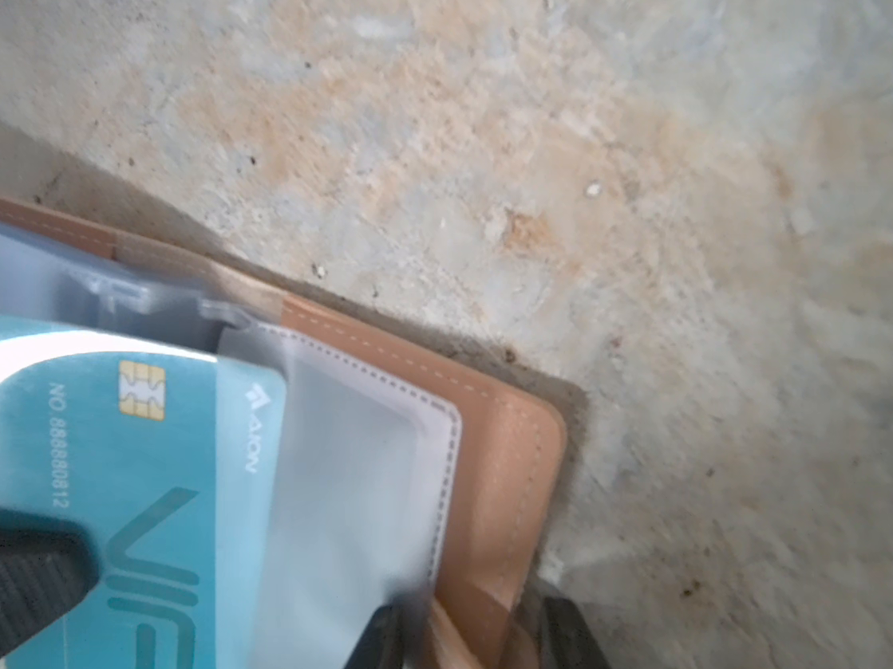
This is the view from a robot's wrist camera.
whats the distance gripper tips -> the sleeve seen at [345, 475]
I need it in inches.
1.4
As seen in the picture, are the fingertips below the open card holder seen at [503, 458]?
yes
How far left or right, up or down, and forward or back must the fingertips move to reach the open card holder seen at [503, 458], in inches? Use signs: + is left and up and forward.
(-0.2, 1.1, 0.4)
